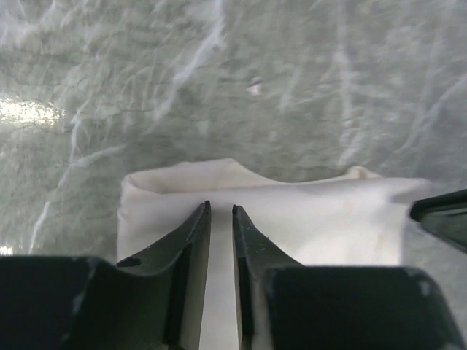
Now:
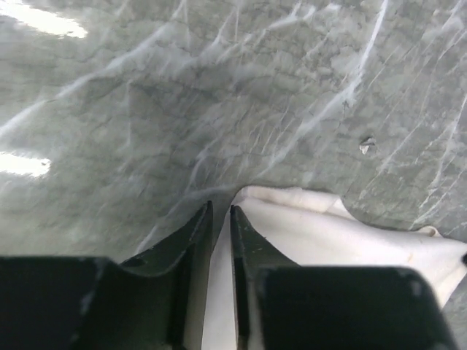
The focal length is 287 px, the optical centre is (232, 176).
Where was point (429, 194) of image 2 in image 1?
[345, 126]
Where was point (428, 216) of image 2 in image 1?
[355, 149]
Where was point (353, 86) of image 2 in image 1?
[217, 31]
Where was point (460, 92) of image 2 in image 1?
[333, 24]
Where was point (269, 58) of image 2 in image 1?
[117, 16]
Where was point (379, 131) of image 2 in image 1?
[263, 70]
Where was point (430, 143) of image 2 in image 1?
[324, 75]
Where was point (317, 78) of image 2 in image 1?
[175, 28]
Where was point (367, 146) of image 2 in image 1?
[256, 87]
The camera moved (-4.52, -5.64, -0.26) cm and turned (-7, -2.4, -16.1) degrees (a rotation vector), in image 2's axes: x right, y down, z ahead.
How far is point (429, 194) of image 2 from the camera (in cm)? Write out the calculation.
In image 1: (345, 126)
Lens distortion: small
With the camera's turn undone = (345, 126) rotated by (7, 2.4, 16.1) degrees = (377, 125)
Shift in y = 125 - 194 = -69 px
Pixels from centre = 125 - 176 = -51 px
Depth = (focal length * move down - pixels from centre * move ahead) / shift = (287 * (-5.64) - (-51) * (-0.26)) / (-69) = (-1618.68 - 13.26) / (-69) = -1631.94 / (-69) = 23.7 cm
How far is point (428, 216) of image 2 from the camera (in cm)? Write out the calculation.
In image 1: (355, 149)
Lens distortion: small
With the camera's turn undone = (355, 149) rotated by (7, 2.4, 16.1) degrees = (379, 151)
Shift in y = 151 - 216 = -65 px
Pixels from centre = 151 - 176 = -25 px
Depth = (focal length * move down - pixels from centre * move ahead) / shift = (287 * (-5.64) - (-25) * (-0.26)) / (-65) = (-1618.68 - 6.5) / (-65) = -1625.18 / (-65) = 25.0 cm
